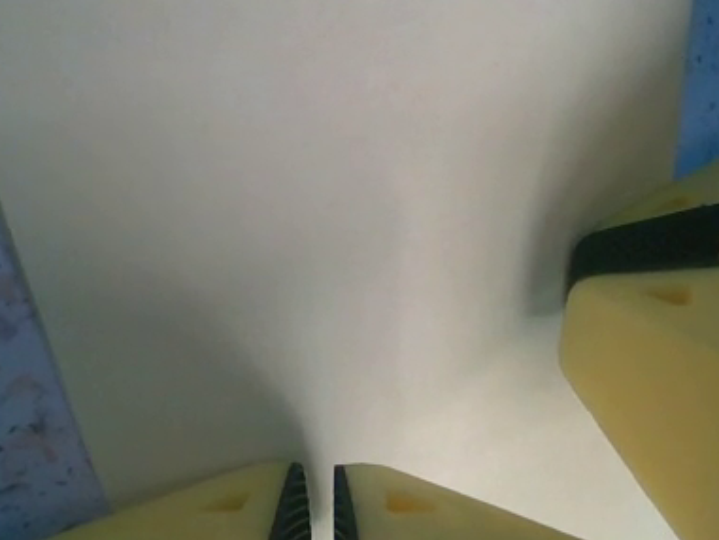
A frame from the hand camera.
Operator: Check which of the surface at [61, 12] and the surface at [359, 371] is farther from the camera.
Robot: the surface at [359, 371]
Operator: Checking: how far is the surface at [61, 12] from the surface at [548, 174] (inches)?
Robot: 2.8 inches
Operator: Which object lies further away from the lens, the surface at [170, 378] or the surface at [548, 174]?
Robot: the surface at [548, 174]
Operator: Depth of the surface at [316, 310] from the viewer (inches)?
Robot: 3.6 inches
